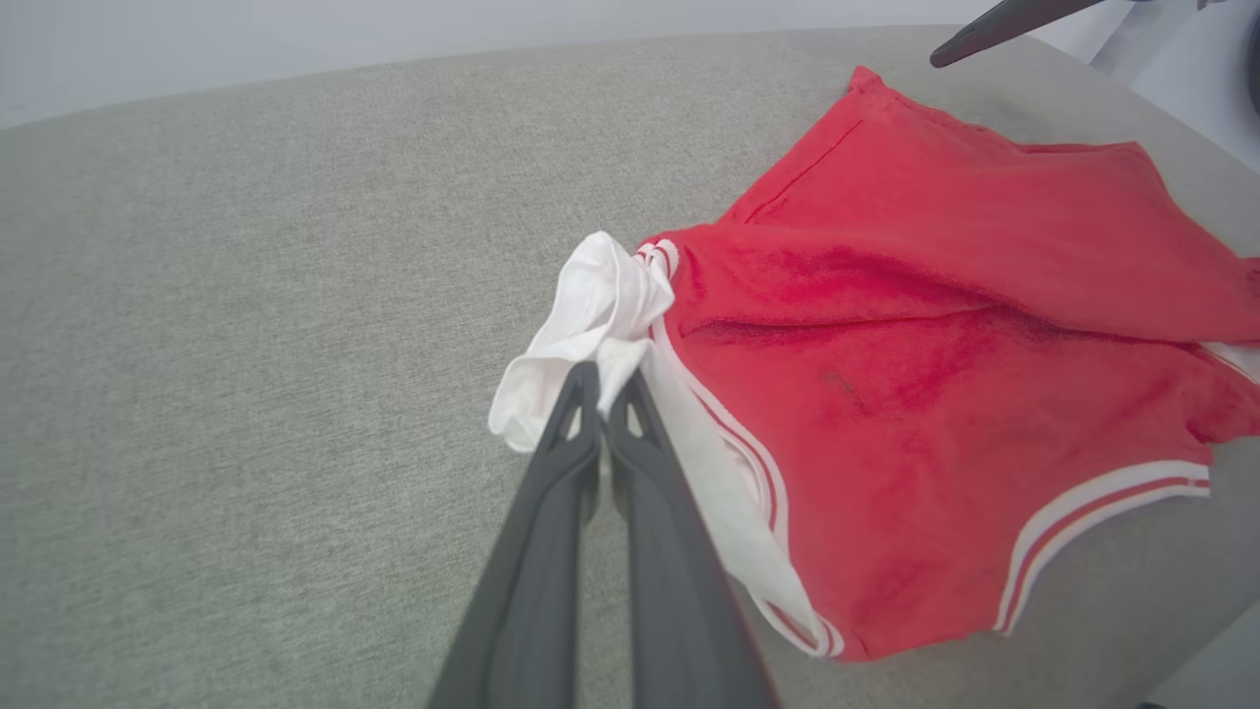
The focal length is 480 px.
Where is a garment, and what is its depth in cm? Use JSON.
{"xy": [956, 331], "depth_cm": 22.4}
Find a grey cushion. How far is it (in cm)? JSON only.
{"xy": [286, 242], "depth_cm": 22.4}
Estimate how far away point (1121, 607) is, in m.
0.175
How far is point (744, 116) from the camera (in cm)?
31.7
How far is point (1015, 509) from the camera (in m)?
0.183
